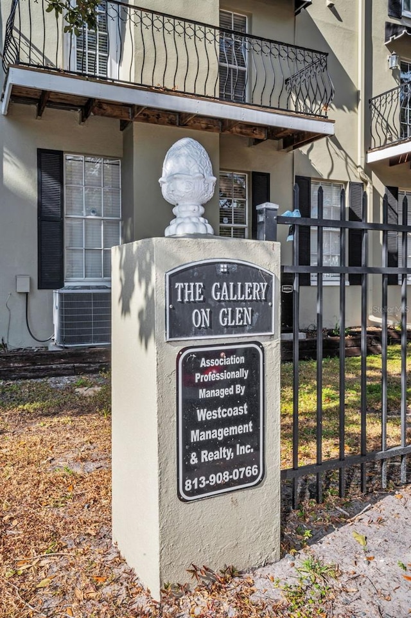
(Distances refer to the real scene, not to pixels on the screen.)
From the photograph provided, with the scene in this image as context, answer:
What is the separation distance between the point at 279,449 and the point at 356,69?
34.6 ft

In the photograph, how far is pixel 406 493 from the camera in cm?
320

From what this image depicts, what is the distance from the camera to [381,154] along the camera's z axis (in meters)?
10.4

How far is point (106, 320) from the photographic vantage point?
754 centimetres

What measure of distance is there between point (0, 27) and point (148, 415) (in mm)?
7589

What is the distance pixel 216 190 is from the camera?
8945 millimetres

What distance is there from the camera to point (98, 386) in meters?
6.20

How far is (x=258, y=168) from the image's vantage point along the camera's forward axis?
376 inches

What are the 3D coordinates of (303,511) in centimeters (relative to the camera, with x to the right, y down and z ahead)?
(59, 123, 294)

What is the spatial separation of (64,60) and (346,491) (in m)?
7.66

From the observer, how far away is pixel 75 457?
3.88 metres

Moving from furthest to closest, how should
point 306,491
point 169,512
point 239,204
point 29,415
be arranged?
point 239,204 > point 29,415 > point 306,491 > point 169,512

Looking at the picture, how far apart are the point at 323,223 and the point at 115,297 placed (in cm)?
122

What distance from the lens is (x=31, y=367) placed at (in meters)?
6.57

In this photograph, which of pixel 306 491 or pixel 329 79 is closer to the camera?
pixel 306 491

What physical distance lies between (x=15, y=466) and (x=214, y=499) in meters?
2.00

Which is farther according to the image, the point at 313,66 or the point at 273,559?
the point at 313,66

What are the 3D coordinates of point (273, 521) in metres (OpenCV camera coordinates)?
(0.35, 1.09, 2.49)

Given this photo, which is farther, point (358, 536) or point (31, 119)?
point (31, 119)

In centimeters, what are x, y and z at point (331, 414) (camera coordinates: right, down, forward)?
(132, 110, 507)

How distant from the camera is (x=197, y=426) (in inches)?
89.4

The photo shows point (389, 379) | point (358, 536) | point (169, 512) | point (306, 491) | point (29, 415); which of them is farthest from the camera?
point (389, 379)

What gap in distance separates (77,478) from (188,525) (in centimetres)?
149
